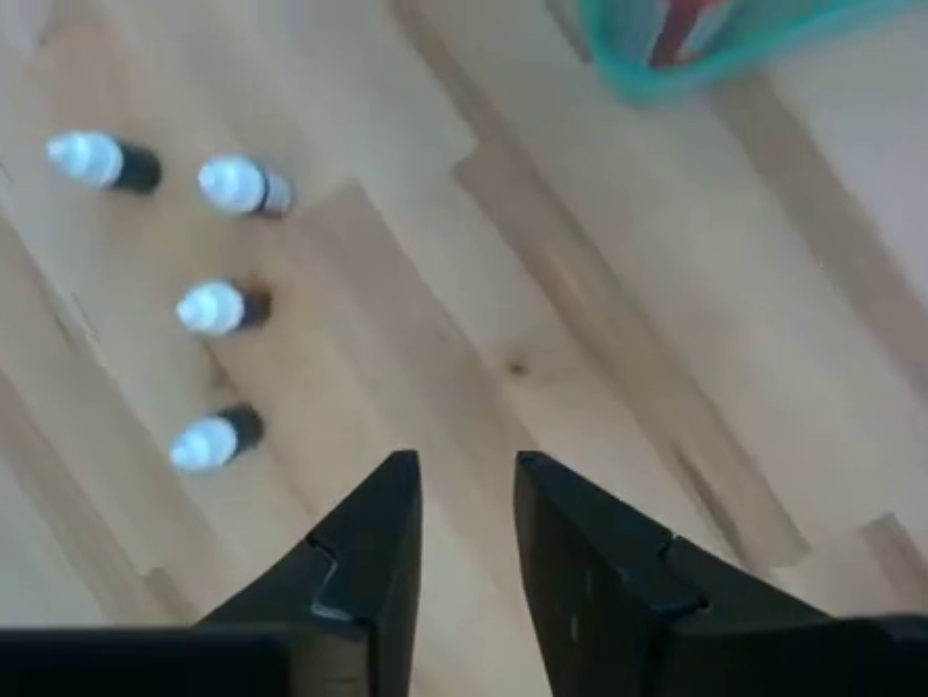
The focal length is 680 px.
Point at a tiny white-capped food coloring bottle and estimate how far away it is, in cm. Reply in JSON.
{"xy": [240, 186], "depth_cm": 22.4}
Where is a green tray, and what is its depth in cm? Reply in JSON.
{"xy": [774, 32], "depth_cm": 16.7}
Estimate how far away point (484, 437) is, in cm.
25.5
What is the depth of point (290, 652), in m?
0.04
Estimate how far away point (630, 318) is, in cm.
23.9
